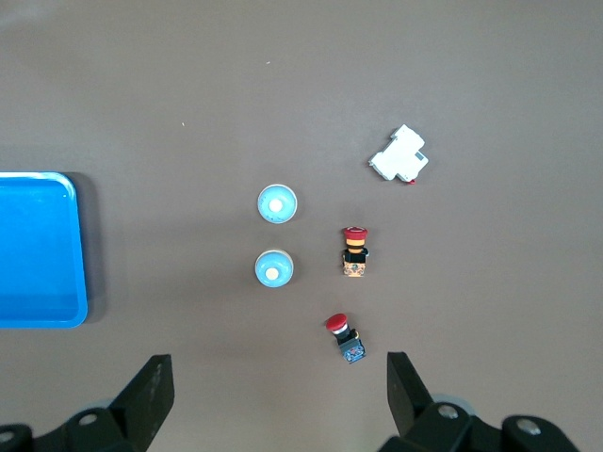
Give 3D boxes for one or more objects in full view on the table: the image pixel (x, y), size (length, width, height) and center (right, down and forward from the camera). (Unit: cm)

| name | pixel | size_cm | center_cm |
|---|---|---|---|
| blue round cup | [277, 203] | [5.9, 5.6, 4.0] | [-3.7, -3.6, 58.2] |
| blue round cup | [274, 268] | [6.1, 5.5, 4.0] | [-4.3, 6.7, 59.8] |
| toy figurine | [355, 254] | [8.0, 3.6, 3.2] | [8.8, 4.1, 59.3] |
| toy figurine | [349, 343] | [7.8, 3.7, 3.2] | [7.5, 18.7, 61.7] |

